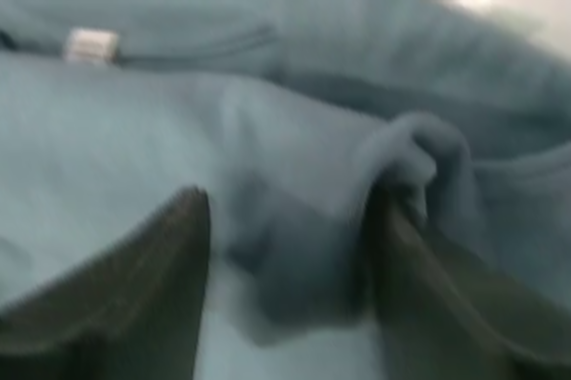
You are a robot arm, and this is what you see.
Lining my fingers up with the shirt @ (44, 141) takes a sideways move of 7.0 centimetres left.
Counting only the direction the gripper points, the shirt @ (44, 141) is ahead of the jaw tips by 3.5 centimetres.
